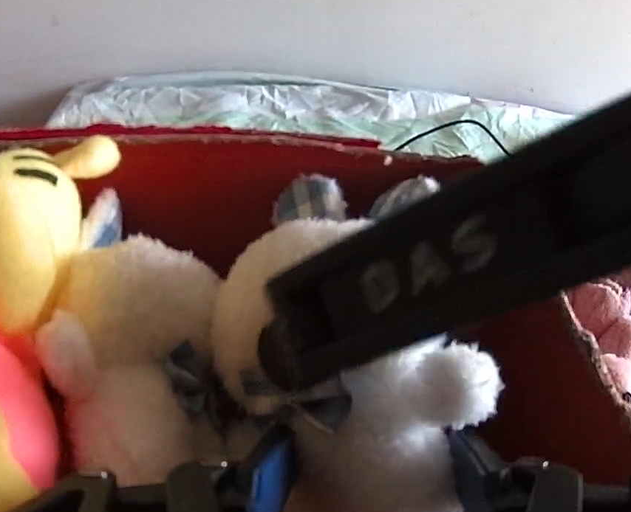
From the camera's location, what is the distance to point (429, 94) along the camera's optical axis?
0.60 m

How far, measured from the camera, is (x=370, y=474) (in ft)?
0.41

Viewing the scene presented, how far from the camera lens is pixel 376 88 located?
0.61 m

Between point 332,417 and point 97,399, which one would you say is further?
point 97,399

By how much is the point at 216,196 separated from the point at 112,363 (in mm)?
110

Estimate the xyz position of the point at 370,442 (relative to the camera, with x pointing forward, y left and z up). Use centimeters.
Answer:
(12.7, -1.3, -4.5)

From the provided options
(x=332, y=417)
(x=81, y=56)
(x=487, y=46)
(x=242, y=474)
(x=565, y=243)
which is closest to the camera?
(x=565, y=243)

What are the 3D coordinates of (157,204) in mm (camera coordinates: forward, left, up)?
(246, 73, 24)

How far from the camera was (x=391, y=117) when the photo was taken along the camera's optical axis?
22.32 inches

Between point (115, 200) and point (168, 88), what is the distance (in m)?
0.35

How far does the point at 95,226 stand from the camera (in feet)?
0.72

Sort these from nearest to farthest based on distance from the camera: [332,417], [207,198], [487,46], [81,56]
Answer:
1. [332,417]
2. [207,198]
3. [81,56]
4. [487,46]

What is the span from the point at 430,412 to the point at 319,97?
0.49 m

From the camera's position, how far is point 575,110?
26.60 inches

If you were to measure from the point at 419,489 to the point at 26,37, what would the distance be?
1.968 ft

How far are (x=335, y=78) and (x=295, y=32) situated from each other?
74 millimetres

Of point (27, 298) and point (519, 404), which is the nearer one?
point (27, 298)

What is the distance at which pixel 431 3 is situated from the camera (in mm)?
564

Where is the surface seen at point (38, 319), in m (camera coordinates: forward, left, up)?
(0.152, 0.085, -0.017)

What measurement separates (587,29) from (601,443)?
623 mm

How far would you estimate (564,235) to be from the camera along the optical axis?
0.193 feet

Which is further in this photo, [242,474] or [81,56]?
[81,56]

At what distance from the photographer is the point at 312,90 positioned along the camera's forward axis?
1.892ft
